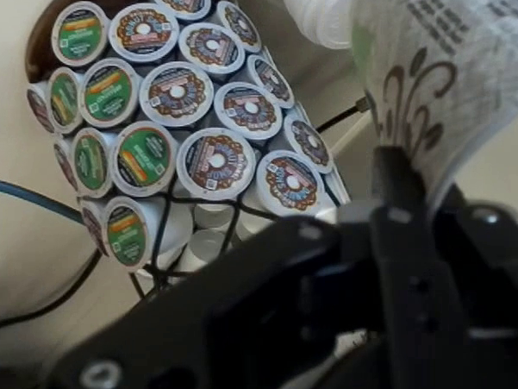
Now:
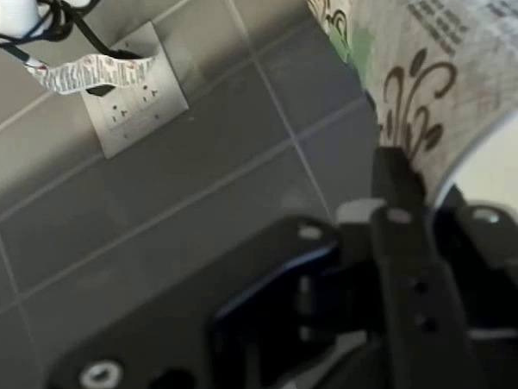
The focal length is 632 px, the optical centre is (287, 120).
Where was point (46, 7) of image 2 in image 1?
hidden
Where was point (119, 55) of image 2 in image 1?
hidden
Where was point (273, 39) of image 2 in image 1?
hidden
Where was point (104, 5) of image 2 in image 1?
hidden
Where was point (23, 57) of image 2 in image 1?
hidden
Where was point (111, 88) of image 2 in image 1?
hidden
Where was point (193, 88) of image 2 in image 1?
hidden
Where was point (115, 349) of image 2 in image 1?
on the gripper
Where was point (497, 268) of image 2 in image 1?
on the gripper
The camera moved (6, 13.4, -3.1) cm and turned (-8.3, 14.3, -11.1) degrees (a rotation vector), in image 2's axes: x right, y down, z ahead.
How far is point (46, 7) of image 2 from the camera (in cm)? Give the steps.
Match in image 1: hidden, so can't triangulate
Estimated depth ~ 54.1 cm
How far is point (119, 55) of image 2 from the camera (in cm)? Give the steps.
Match in image 1: hidden, so can't triangulate
Estimated depth ~ 68.2 cm
